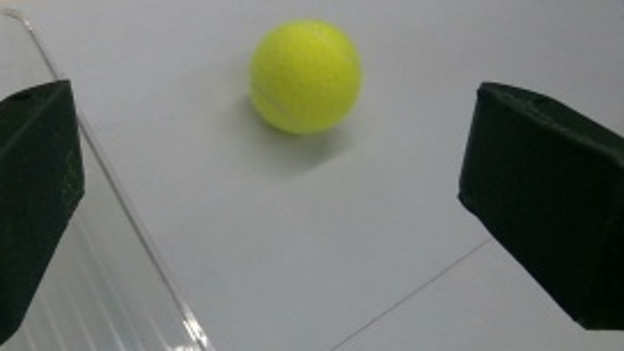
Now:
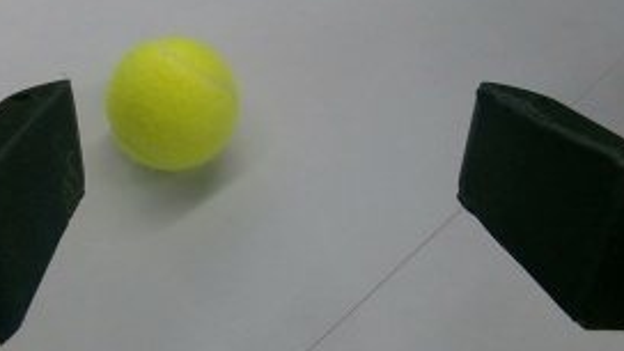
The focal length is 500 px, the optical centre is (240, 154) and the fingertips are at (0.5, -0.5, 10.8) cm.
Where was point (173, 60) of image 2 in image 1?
[318, 35]
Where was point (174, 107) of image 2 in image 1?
[318, 71]
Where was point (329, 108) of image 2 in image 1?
[422, 107]
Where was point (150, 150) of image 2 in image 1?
[290, 108]
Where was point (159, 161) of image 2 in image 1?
[292, 121]
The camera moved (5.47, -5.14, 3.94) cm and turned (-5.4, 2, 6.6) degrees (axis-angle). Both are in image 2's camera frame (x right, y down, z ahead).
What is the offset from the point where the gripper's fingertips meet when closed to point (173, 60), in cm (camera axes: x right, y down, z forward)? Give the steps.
Match in image 1: (318, 35)
Lens distortion: small
Corrected for the turn = (318, 35) rotated by (5.4, -2, -6.6) degrees = (285, -23)
Parallax in x = 285 − 173 = 112 px
Pixels from centre = 285 − 240 = 45 px
Depth = (focal length × move right − pixels from centre × move ahead) ÷ parallax = (500 × 5.47 − 45 × 3.94) ÷ 112 = (2735 − 177.3) ÷ 112 = 2557.7 ÷ 112 = 22.8 cm
Right of the camera = (x − centre x) × depth ÷ focal length = (173 − 240) × 22.8 ÷ 500 = -3.1 cm
Down from the camera = (y − centre y) × depth ÷ focal length = (60 − 154) × 22.8 ÷ 500 = -4.3 cm
From the fingertips = (right, down, depth) − fingertips = (-3.1, -4.3, 22.8) − (0.5, -0.5, 10.8) = (-3.6, -3.8, 12.0) cm
Between the fingers? no
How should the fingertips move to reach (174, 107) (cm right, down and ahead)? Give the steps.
Match in image 1: (318, 71)
Lens distortion: small
Corrected for the turn = (318, 71) rotated by (5.4, -2, -6.6) degrees = (289, 15)
Parallax in x = 289 − 174 = 115 px
Pixels from centre = 289 − 240 = 49 px
Depth = (focal length × move right − pixels from centre × move ahead) ÷ parallax = (500 × 5.47 − 49 × 3.94) ÷ 115 = (2735 − 193.06) ÷ 115 = 2541.94 ÷ 115 = 22.1 cm
Right of the camera = (x − centre x) × depth ÷ focal length = (174 − 240) × 22.1 ÷ 500 = -2.9 cm
Down from the camera = (y − centre y) × depth ÷ focal length = (107 − 154) × 22.1 ÷ 500 = -2.1 cm
From the fingertips = (right, down, depth) − fingertips = (-2.9, -2.1, 22.1) − (0.5, -0.5, 10.8) = (-3.4, -1.6, 11.3) cm
Between the fingers? no
